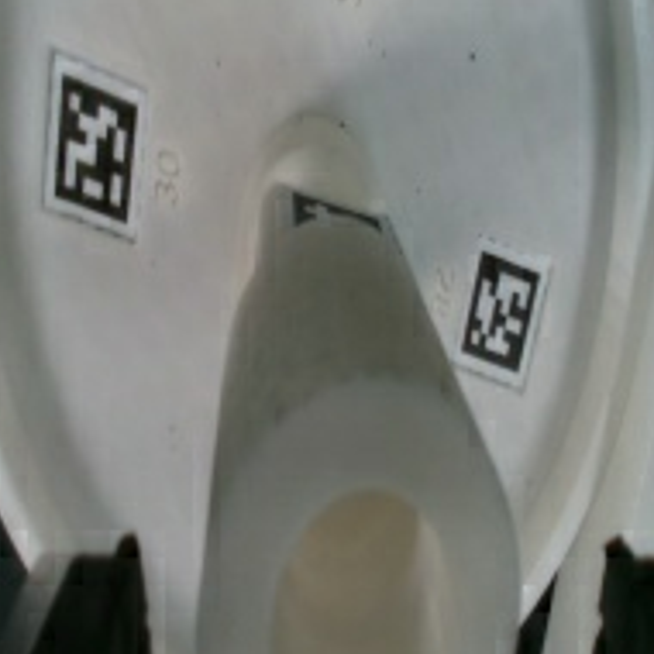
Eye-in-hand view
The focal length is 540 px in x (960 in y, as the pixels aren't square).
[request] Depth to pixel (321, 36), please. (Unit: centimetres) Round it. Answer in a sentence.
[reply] I'd estimate 15 cm.
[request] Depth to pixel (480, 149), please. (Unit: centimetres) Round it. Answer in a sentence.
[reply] I'd estimate 16 cm.
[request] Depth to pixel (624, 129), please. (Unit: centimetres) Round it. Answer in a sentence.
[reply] I'd estimate 15 cm.
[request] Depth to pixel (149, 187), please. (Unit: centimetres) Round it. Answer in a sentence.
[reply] I'd estimate 16 cm.
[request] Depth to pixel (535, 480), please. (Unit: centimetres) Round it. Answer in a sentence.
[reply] I'd estimate 18 cm.
